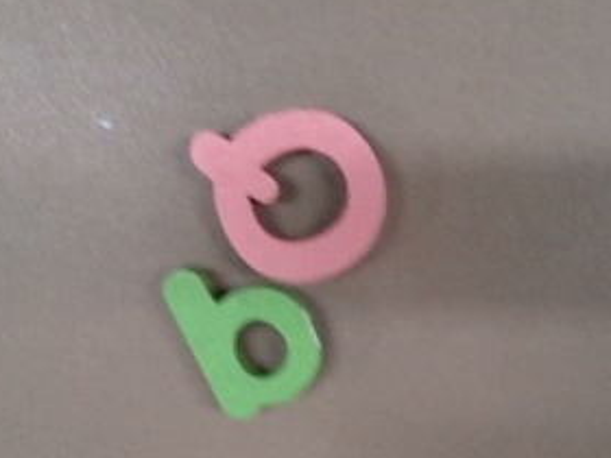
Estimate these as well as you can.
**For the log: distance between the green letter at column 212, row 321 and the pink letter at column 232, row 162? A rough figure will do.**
Approximately 3 cm.

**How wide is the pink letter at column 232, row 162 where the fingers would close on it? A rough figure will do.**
Approximately 3 cm.

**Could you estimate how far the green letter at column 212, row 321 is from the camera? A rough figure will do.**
Approximately 17 cm.

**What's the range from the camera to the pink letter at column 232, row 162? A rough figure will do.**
Approximately 16 cm.

